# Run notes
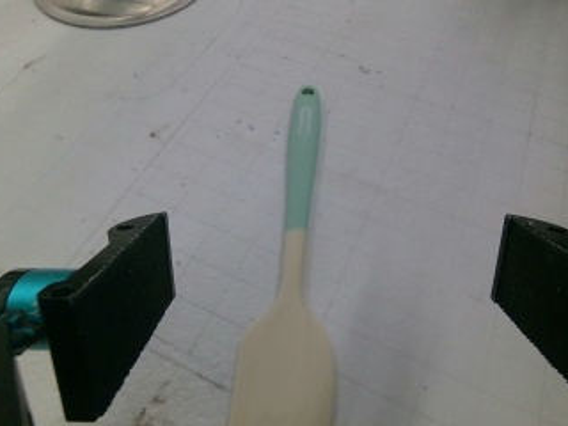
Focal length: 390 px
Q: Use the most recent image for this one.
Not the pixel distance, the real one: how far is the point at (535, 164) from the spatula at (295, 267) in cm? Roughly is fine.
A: 15 centimeters
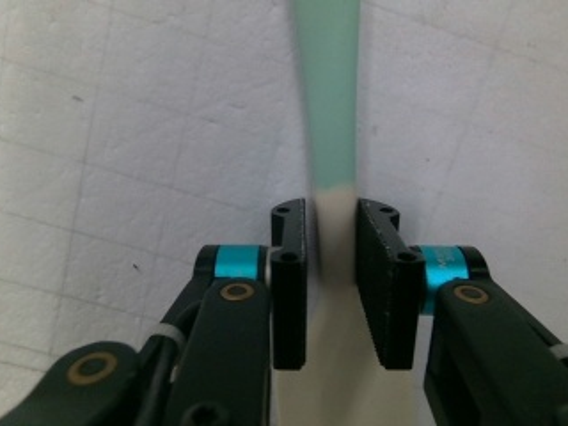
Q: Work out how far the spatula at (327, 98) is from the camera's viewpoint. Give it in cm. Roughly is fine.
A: 10 centimeters
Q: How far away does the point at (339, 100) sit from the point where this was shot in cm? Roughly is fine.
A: 10 centimeters
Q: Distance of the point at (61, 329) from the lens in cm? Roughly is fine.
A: 11 centimeters
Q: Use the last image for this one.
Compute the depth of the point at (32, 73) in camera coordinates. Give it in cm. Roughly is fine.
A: 10 centimeters
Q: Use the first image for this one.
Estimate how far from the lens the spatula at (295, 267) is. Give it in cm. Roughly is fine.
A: 19 centimeters
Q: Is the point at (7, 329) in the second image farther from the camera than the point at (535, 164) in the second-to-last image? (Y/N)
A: N
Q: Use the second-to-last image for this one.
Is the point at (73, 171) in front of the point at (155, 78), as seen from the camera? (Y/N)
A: Y
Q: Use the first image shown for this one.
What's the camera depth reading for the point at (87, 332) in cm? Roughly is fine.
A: 7 centimeters
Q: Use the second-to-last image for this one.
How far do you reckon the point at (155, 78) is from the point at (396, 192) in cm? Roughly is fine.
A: 18 centimeters
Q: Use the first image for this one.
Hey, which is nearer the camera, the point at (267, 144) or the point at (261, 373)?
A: the point at (261, 373)
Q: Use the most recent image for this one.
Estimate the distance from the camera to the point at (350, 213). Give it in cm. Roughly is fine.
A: 9 centimeters
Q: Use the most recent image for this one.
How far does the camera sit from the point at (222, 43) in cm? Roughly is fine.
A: 10 centimeters
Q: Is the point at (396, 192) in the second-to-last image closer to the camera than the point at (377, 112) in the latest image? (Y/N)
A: N
